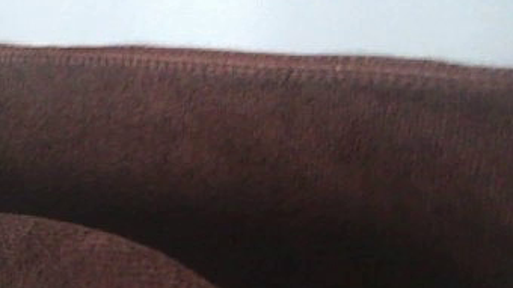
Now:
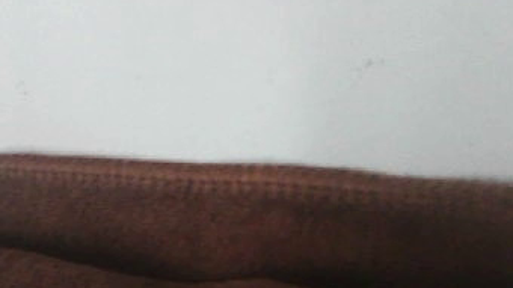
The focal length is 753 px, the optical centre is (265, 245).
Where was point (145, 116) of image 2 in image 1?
[304, 23]
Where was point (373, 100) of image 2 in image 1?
out of view
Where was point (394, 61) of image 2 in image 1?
out of view
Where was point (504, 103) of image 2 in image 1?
out of view
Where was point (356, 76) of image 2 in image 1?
out of view
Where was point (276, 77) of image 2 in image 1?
out of view
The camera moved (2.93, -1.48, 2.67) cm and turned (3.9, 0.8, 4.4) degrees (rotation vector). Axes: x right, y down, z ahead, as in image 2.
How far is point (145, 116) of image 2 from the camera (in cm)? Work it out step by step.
Match in image 1: (304, 23)
Lens distortion: small
Without the rotation = (304, 23) rotated by (-3.9, -0.8, -4.4) degrees = (278, 76)
Disparity in x = 278 − 145 = 133 px
Pixels from centre = 278 − 265 = 13 px
Depth = (focal length × move right − pixels from centre × move ahead) / disparity = (753 × 2.93 − 13 × 2.67) / 133 = (2206.29 − 34.71) / 133 = 2171.58 / 133 = 16.3 cm
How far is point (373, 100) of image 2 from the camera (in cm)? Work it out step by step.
Match in image 1: out of view, so can't triangulate
Depth ≈ 13.9 cm
